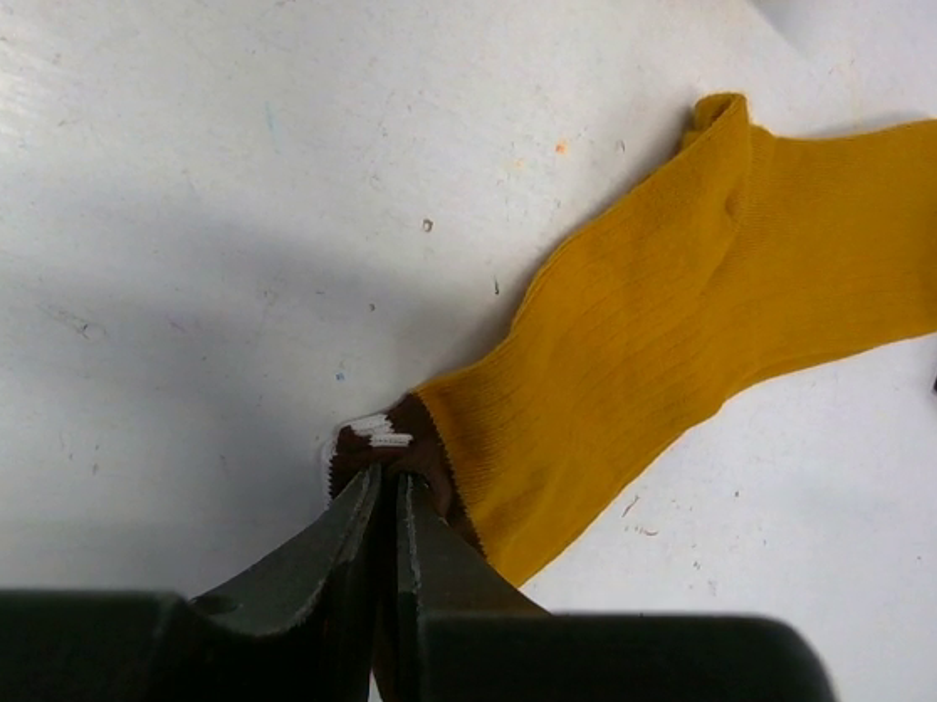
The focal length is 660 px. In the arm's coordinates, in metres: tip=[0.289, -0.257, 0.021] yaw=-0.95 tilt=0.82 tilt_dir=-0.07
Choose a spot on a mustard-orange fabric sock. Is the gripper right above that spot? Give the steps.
Mustard-orange fabric sock: pixel (769, 256)
Where the gripper would land: (359, 467)
Offset right in the picture ≈ 0.145 m
Offset up in the picture ≈ 0.048 m
Picture right, in the arm's axes = (cos(yaw), sin(yaw)) = (cos(-0.95), sin(-0.95)) = (0.582, -0.813)
Picture up, in the arm's axes = (-sin(yaw), cos(yaw)) = (0.813, 0.582)
Move = offset right × picture right + offset up × picture up = 0.145 × (0.582, -0.813) + 0.048 × (0.813, 0.582) = (0.123, -0.090) m
Goal = tip + move = (0.289, -0.257) + (0.123, -0.090) = (0.412, -0.347) m
Distance to move = √(0.123² + (-0.090)²) = 0.152 m
Lined up (within 0.02 m)? 0.152 ≥ 0.02, so no
